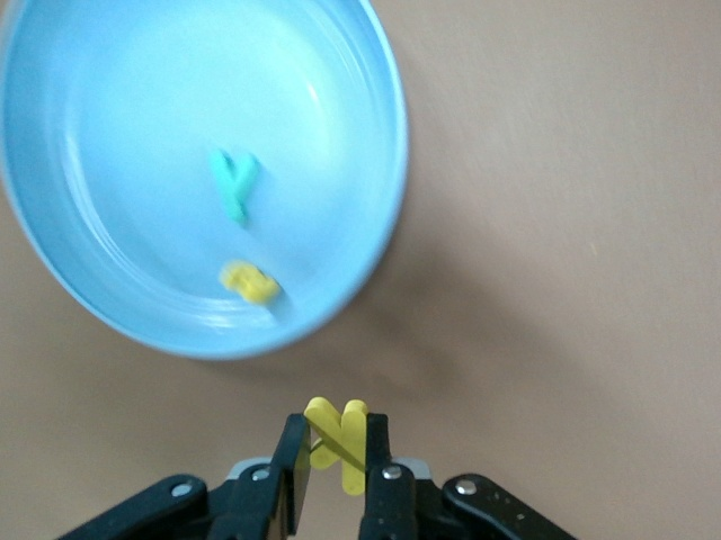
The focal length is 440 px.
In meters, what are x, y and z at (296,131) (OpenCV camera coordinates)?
(-0.031, -0.067, 0.203)

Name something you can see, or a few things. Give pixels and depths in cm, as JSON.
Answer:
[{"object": "blue plate", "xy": [124, 100], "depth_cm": 21.5}]

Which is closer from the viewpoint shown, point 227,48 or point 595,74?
point 595,74

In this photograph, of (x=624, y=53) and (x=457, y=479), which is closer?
(x=457, y=479)

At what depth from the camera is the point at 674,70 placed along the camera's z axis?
175 millimetres

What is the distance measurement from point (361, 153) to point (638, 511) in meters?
0.220

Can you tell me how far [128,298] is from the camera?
0.733 feet

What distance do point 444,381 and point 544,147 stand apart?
0.119 m

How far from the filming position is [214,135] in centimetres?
21.1

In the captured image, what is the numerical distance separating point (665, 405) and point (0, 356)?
0.371 meters

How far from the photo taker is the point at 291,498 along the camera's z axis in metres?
0.127

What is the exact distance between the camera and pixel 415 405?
0.734 ft

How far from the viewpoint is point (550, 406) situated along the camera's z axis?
0.692ft

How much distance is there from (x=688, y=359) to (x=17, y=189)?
1.076 ft

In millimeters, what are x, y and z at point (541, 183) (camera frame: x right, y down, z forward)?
(78, -40, 193)

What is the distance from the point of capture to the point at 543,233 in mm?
196

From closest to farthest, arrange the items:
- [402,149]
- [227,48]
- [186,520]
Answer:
1. [186,520]
2. [402,149]
3. [227,48]

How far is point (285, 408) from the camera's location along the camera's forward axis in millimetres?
238
